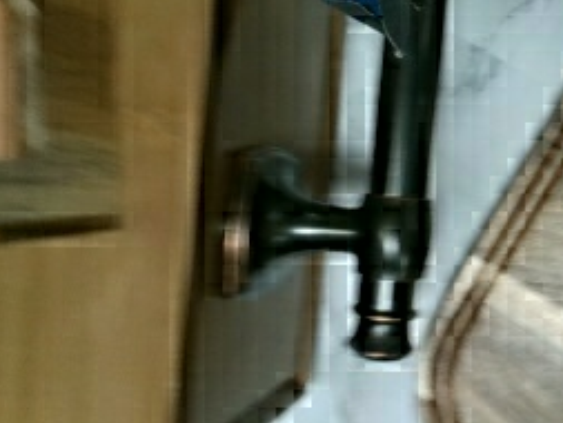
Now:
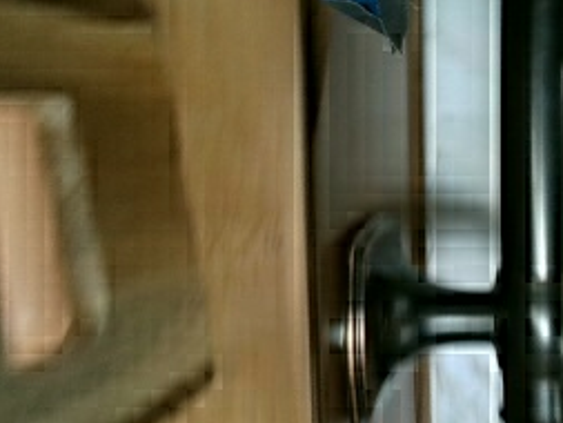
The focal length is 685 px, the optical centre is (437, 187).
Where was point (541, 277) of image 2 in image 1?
[392, 196]
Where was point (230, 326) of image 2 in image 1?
[136, 189]
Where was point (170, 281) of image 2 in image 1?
[93, 144]
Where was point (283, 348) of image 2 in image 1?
[173, 209]
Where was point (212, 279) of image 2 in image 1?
[127, 153]
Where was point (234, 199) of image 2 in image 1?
[150, 95]
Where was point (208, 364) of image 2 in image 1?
[117, 212]
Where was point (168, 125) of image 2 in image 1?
[108, 34]
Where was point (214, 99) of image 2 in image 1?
[145, 20]
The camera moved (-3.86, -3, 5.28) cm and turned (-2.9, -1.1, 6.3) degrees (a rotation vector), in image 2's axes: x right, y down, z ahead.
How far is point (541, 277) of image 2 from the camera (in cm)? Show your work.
In image 1: (392, 196)
Lens distortion: small
Corrected for the turn = (392, 196) rotated by (2.9, 1.1, -6.3) degrees = (405, 166)
Parallax in x = 405 - 541 = -136 px
Pixels from centre = 405 - 437 = -32 px
Depth = (focal length × move right - pixels from centre × move ahead) / parallax = (685 × (-3.86) - (-32) × 5.28) / (-136) = (-2644.1 - (-168.96)) / (-136) = -2475.14 / (-136) = 18.2 cm
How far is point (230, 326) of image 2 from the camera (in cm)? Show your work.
In image 1: (136, 189)
Lens distortion: small
Corrected for the turn = (136, 189) rotated by (2.9, 1.1, -6.3) degrees = (152, 187)
Parallax in y = 187 - 326 = -139 px
Pixels from centre = 187 - 187 = 0 px
Depth = (focal length × move down - pixels from centre × move ahead) / parallax = (685 × (-3) - 0 × 5.28) / (-139) = (-2055 - 0) / (-139) = -2055 / (-139) = 14.8 cm
